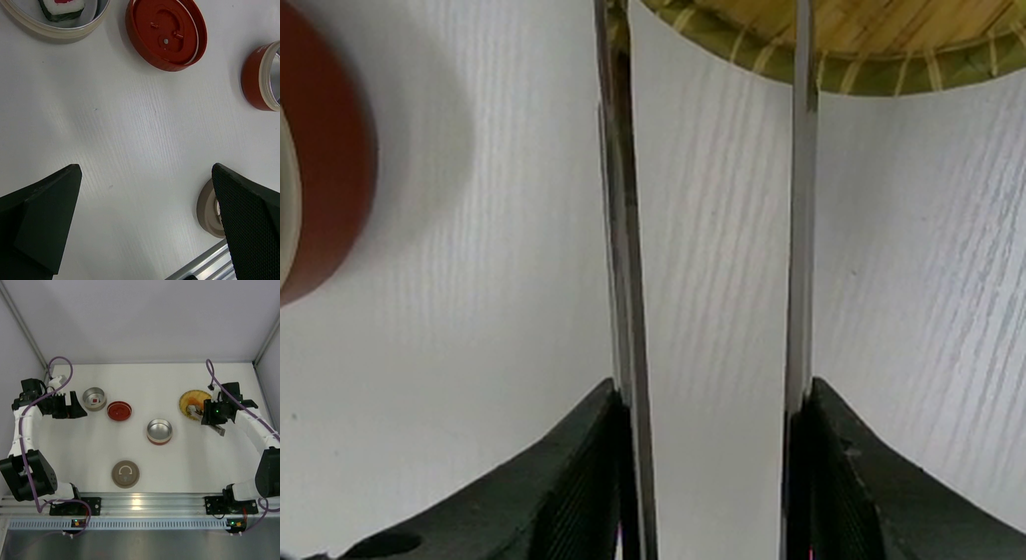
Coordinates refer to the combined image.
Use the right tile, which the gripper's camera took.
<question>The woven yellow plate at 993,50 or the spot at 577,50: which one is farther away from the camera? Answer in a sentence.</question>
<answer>Of the woven yellow plate at 993,50 and the spot at 577,50, the more distant from the viewpoint is the spot at 577,50.</answer>
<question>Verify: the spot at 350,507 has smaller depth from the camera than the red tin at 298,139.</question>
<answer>No</answer>
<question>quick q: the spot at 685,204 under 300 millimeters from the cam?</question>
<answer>Yes</answer>
